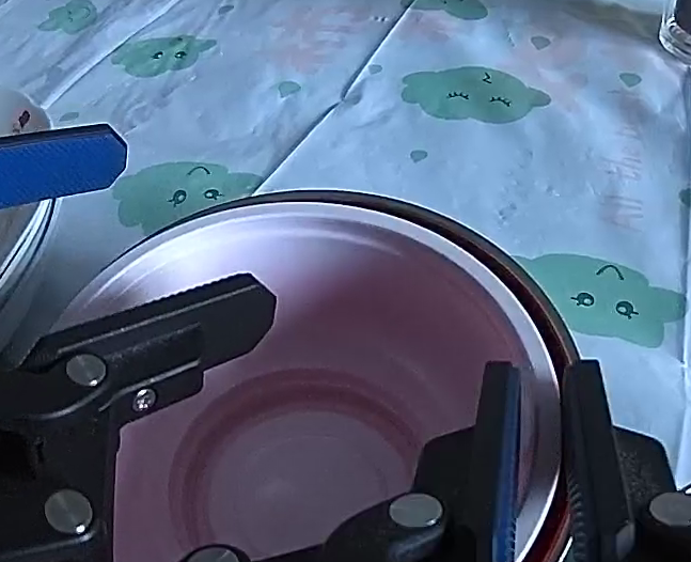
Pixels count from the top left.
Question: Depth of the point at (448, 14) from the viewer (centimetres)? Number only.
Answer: 36.2

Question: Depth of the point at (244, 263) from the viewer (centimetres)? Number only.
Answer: 17.3

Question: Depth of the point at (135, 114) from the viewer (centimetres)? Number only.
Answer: 32.6

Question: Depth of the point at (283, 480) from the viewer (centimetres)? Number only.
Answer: 17.5

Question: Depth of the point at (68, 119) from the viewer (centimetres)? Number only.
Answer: 33.2

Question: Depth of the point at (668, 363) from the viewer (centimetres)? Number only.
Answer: 19.5

